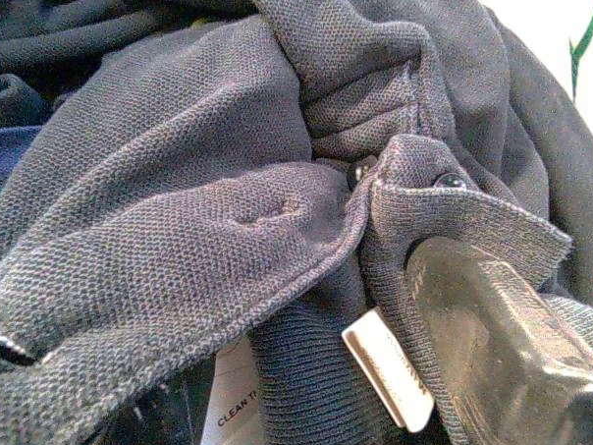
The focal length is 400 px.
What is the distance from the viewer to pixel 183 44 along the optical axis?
10.0 cm

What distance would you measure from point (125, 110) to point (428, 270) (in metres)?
0.072

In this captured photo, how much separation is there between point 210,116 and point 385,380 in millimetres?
69

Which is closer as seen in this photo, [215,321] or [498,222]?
[215,321]

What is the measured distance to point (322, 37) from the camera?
0.096m

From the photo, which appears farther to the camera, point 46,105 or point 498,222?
point 46,105

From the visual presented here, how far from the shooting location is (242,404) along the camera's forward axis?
103 millimetres

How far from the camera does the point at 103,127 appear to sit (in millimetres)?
80

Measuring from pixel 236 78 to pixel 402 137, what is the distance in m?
0.040

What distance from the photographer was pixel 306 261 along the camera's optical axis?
0.244 ft

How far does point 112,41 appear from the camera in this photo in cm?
11.5

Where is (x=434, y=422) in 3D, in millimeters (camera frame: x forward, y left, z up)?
(87, -30, -44)

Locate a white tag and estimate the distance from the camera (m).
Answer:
(387,366), 0.090 m

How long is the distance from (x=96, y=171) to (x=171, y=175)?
0.013 metres

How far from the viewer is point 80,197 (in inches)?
2.69

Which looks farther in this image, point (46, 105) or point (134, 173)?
point (46, 105)

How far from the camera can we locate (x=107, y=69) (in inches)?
3.68

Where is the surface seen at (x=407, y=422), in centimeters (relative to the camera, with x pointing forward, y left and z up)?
(8.6, -2.4, -4.3)
